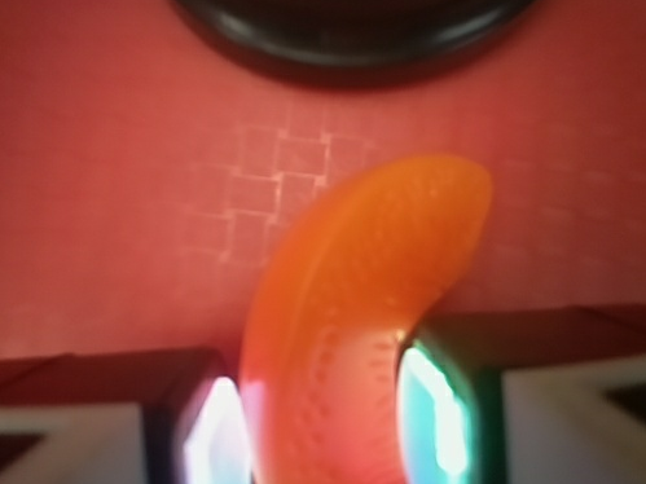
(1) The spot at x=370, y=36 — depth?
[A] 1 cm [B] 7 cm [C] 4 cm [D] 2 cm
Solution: B
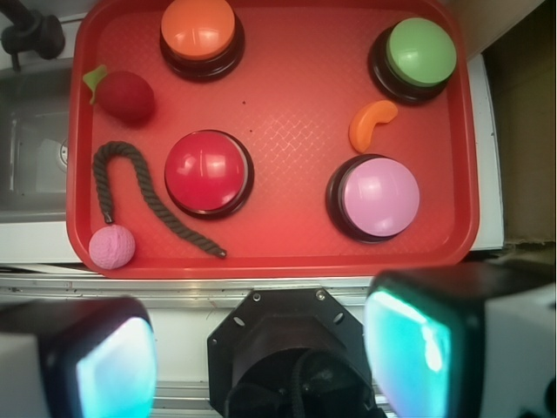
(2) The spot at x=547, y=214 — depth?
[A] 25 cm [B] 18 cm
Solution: A
